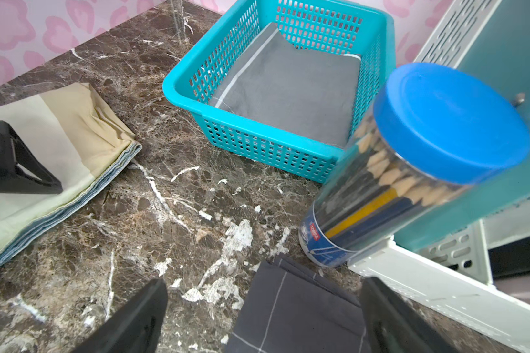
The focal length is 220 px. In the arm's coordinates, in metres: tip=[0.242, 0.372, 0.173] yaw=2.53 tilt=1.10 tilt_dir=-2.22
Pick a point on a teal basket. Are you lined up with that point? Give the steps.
Teal basket: at (255, 144)
Spot straight below the gripper: (252, 318)
Error right in the image ≈ -0.001 m
Error up in the image ≈ 0.169 m
Image right, in the arm's axes = (cos(yaw), sin(yaw)) = (cos(2.53), sin(2.53)) = (-0.819, 0.574)
Image up, in the arm's axes = (-sin(yaw), cos(yaw)) = (-0.574, -0.819)
Move = error right * image right + error up * image up = -0.001 * (-0.819, 0.574) + 0.169 * (-0.574, -0.819) = (-0.096, -0.139) m
New position = tip + move = (0.242, 0.372) + (-0.096, -0.139) = (0.146, 0.233) m
Distance to move = sqrt((-0.096)^2 + (-0.139)^2) = 0.169 m
Lined up (within 0.02 m)? 0.169 >= 0.02, so no
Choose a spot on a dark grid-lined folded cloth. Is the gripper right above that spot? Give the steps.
Dark grid-lined folded cloth: at (289, 318)
Spot straight below the gripper: (252, 318)
Error right in the image ≈ 0.038 m
Error up in the image ≈ 0.000 m
Image right, in the arm's axes = (cos(yaw), sin(yaw)) = (cos(2.53), sin(2.53)) = (-0.819, 0.574)
Image up, in the arm's axes = (-sin(yaw), cos(yaw)) = (-0.574, -0.819)
Move = error right * image right + error up * image up = 0.038 * (-0.819, 0.574) + 0.000 * (-0.574, -0.819) = (-0.031, 0.022) m
New position = tip + move = (0.242, 0.372) + (-0.031, 0.022) = (0.211, 0.394) m
Distance to move = sqrt((-0.031)^2 + 0.022^2) = 0.038 m
Lined up (within 0.02 m)? 0.038 >= 0.02, so no
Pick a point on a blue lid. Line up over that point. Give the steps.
Blue lid: at (450, 121)
Spot straight below the gripper: (252, 318)
Error right in the image ≈ 0.085 m
Error up in the image ≈ 0.061 m
Image right, in the arm's axes = (cos(yaw), sin(yaw)) = (cos(2.53), sin(2.53)) = (-0.819, 0.574)
Image up, in the arm's axes = (-sin(yaw), cos(yaw)) = (-0.574, -0.819)
Move = error right * image right + error up * image up = 0.085 * (-0.819, 0.574) + 0.061 * (-0.574, -0.819) = (-0.105, -0.001) m
New position = tip + move = (0.242, 0.372) + (-0.105, -0.001) = (0.137, 0.371) m
Distance to move = sqrt((-0.105)^2 + (-0.001)^2) = 0.105 m
Lined up already (within 0.02 m)? 0.105 >= 0.02, so no
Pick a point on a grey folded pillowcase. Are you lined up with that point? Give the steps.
Grey folded pillowcase: at (292, 91)
Spot straight below the gripper: (252, 318)
Error right in the image ≈ 0.061 m
Error up in the image ≈ 0.304 m
Image right, in the arm's axes = (cos(yaw), sin(yaw)) = (cos(2.53), sin(2.53)) = (-0.819, 0.574)
Image up, in the arm's axes = (-sin(yaw), cos(yaw)) = (-0.574, -0.819)
Move = error right * image right + error up * image up = 0.061 * (-0.819, 0.574) + 0.304 * (-0.574, -0.819) = (-0.224, -0.214) m
New position = tip + move = (0.242, 0.372) + (-0.224, -0.214) = (0.018, 0.158) m
Distance to move = sqrt((-0.224)^2 + (-0.214)^2) = 0.310 m
Lined up (within 0.02 m)? 0.310 >= 0.02, so no
